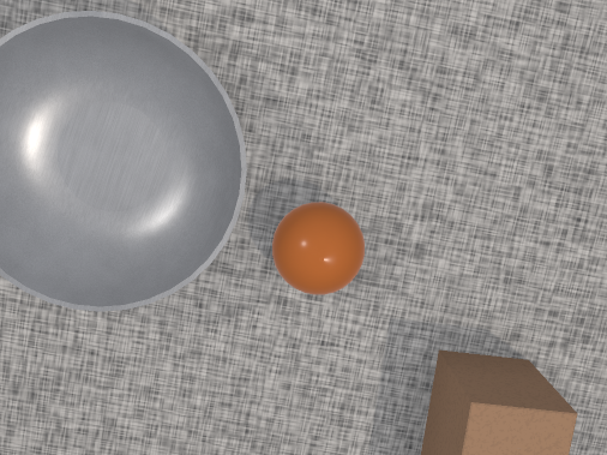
point-to-point distance the ball located at (318, 247)–the point at (5, 390) = 24 cm
the point at (592, 157) depth (from camera) = 50 cm
d(the box located at (492, 441), the bowl located at (94, 161)) = 29 cm
the box located at (492, 441) range from camera = 44 cm
